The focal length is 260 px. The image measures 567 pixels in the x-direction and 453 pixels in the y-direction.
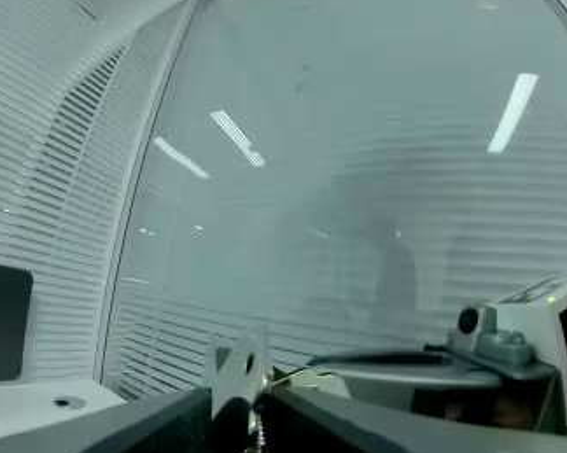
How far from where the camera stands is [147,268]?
0.603 m

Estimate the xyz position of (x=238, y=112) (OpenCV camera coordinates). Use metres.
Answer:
(-0.103, -0.278, 0.620)

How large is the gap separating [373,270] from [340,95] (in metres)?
0.353

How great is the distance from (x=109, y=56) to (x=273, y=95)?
19.08 inches

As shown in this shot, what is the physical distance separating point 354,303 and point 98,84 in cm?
80.1

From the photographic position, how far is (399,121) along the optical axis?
45.3cm

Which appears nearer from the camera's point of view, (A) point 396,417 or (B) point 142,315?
(A) point 396,417

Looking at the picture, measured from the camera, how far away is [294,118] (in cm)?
54.7

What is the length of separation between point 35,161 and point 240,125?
1.563ft

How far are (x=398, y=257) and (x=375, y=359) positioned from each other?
265 millimetres

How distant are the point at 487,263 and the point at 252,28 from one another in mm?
835

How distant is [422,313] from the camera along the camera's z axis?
354 millimetres

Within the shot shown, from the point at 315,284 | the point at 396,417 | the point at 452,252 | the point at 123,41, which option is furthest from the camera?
the point at 123,41

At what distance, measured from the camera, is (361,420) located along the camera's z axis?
6.0 cm

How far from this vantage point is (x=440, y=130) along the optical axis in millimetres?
421

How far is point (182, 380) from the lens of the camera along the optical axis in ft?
1.552

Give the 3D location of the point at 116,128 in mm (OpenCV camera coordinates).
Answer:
(-448, -285, 631)

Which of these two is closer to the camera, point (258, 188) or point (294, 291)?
point (294, 291)

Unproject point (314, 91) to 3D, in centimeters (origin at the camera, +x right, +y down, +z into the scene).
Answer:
(6.9, -28.7, 54.7)

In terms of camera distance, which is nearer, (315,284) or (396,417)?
(396,417)

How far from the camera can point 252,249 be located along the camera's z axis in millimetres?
497

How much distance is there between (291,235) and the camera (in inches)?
18.66

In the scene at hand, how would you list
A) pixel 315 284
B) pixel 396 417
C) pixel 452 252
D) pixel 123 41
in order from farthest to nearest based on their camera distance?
1. pixel 123 41
2. pixel 315 284
3. pixel 452 252
4. pixel 396 417
